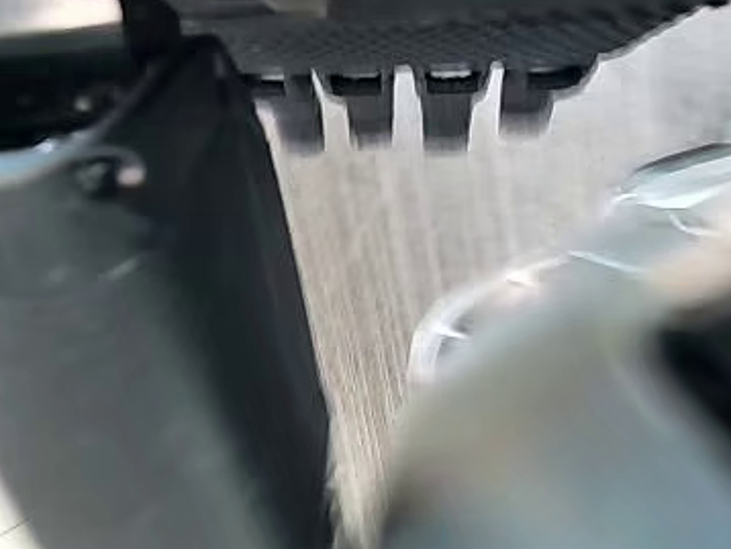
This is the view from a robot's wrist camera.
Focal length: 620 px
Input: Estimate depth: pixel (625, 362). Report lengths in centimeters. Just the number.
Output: 12.2
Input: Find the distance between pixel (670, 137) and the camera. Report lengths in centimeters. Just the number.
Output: 63.7
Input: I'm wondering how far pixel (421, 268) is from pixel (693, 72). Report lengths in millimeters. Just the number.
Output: 424
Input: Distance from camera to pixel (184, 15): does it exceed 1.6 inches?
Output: yes
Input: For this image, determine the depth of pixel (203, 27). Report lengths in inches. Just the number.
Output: 2.5
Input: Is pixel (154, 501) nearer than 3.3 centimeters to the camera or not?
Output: no
